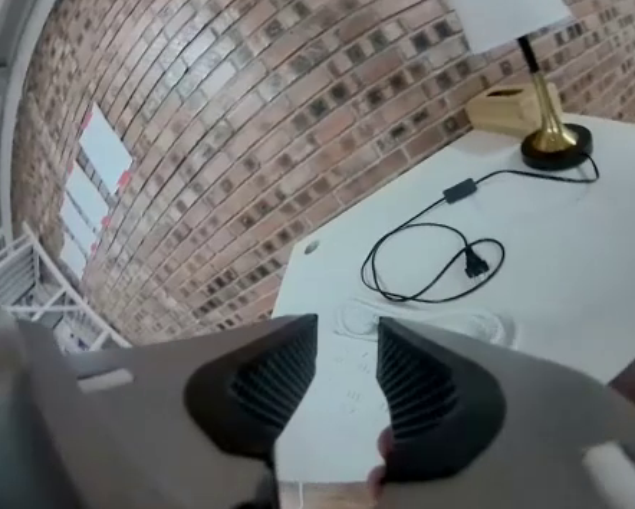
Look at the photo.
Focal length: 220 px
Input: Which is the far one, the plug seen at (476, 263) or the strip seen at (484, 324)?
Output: the plug
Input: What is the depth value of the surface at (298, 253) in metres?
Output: ~0.664 m
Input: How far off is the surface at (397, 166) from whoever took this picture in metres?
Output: ~0.547 m
